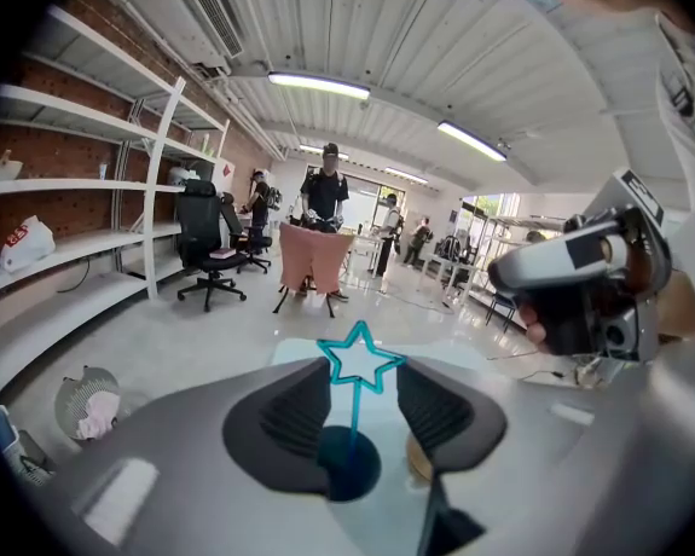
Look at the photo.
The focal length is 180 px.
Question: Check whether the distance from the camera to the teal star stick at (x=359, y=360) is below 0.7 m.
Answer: Yes.

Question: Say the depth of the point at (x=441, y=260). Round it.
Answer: Approx. 2.7 m.

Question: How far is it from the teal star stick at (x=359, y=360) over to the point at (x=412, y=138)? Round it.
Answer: Approx. 3.9 m.

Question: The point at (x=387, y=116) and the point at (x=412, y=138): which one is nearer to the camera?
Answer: The point at (x=387, y=116).

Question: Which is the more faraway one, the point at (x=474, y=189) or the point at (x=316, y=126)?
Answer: The point at (x=474, y=189).

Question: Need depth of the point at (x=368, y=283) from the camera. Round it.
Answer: Approx. 3.2 m.

